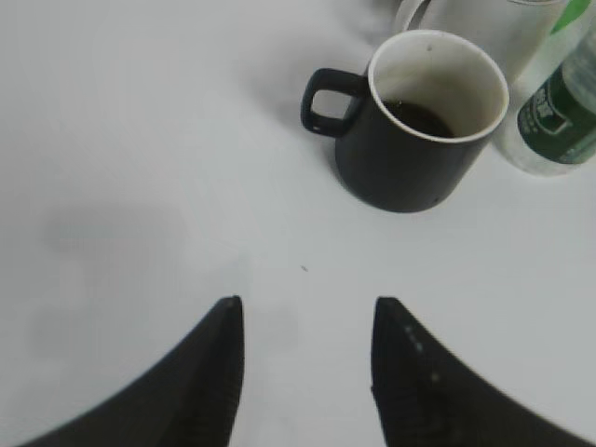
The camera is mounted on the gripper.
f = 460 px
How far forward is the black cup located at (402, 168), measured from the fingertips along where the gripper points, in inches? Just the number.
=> 6.4
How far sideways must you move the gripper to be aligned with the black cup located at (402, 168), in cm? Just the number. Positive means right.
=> +5.8
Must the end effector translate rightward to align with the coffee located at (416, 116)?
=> yes
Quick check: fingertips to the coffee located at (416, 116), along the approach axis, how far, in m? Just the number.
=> 0.223
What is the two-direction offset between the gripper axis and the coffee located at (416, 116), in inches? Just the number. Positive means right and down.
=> [+3.1, -0.8]
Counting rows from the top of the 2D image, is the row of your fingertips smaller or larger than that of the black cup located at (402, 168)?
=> larger
